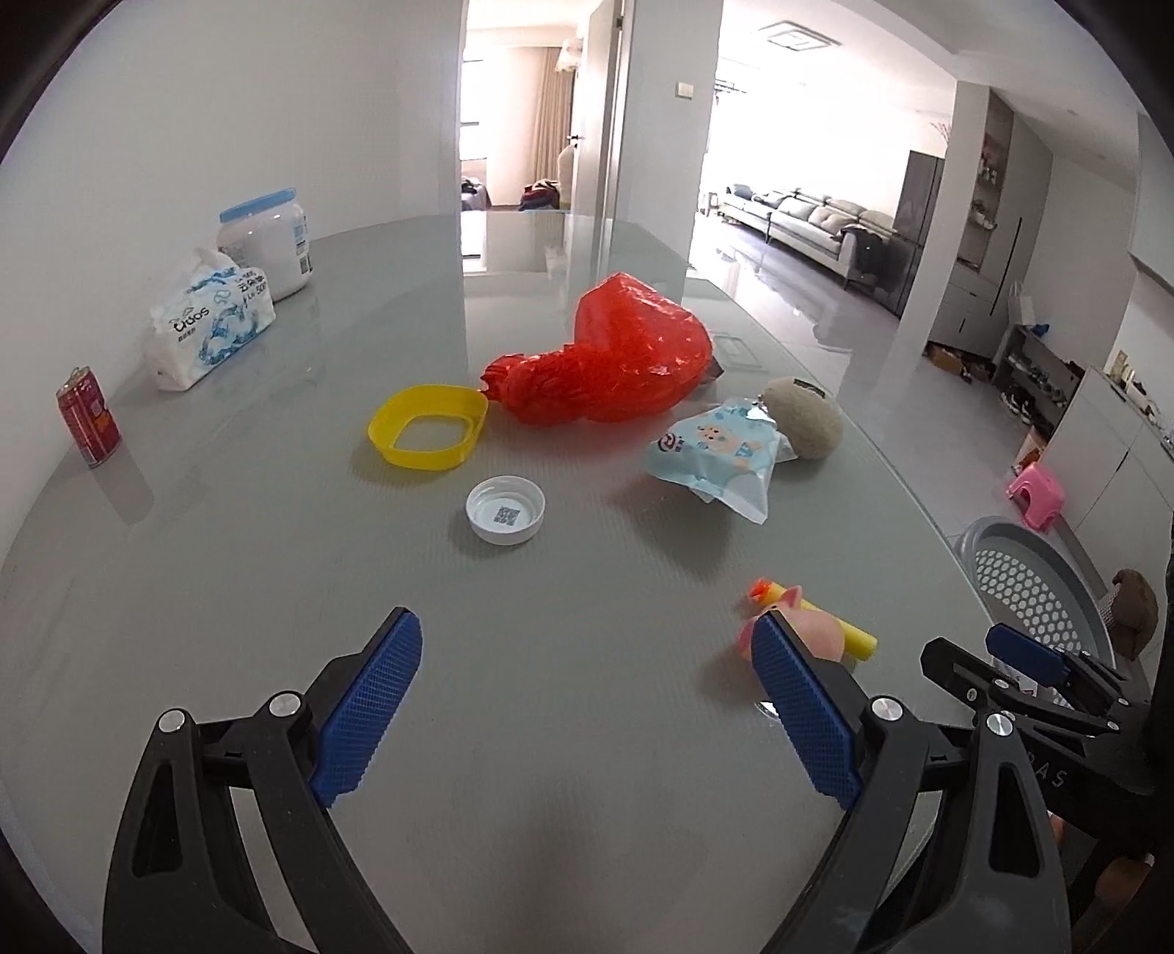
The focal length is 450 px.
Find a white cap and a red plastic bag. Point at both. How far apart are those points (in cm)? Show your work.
White cap: at (507, 508), depth ≈ 23.8 cm
Red plastic bag: at (637, 352), depth ≈ 25.0 cm
Offset in the image plane ≈ 11.4 cm
Depth offset = 25.0 - 23.8 = 1.2 cm
Total distance = sqrt(offset in the image plane^2 + depth offset^2) = sqrt(11.4^2 + 1.2^2) = 11.5 cm
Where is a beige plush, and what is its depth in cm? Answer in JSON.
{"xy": [805, 412], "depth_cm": 27.0}
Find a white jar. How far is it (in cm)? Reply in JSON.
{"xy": [263, 233], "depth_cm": 41.0}
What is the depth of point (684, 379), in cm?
27.6
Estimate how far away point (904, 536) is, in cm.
25.3
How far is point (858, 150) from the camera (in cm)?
330.8
